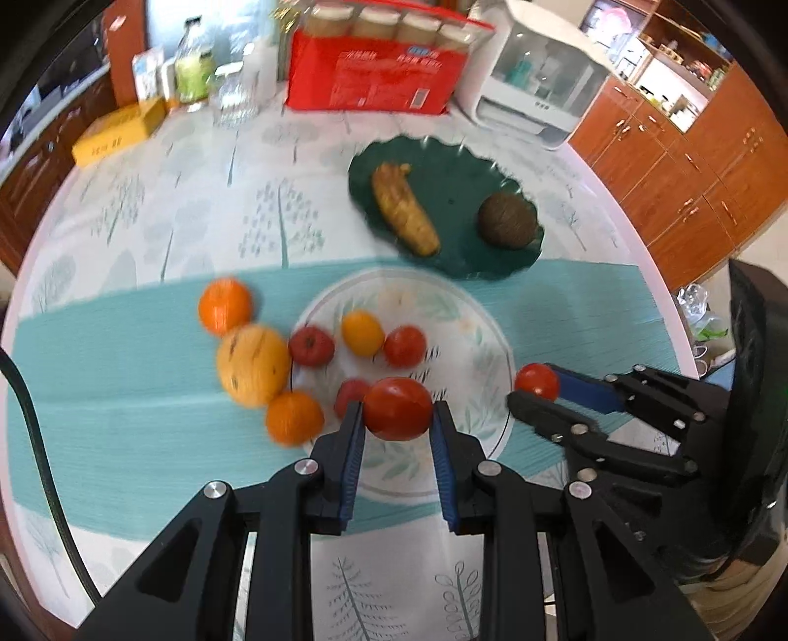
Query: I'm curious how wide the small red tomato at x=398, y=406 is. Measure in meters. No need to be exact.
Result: roughly 0.03m
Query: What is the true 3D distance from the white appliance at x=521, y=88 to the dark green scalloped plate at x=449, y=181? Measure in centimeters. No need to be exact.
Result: roughly 30cm
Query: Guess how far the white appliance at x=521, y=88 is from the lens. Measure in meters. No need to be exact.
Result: roughly 0.37m
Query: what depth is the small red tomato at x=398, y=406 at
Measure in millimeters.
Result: roughly 109mm
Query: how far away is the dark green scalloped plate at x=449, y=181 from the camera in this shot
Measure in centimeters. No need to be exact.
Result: roughly 35cm
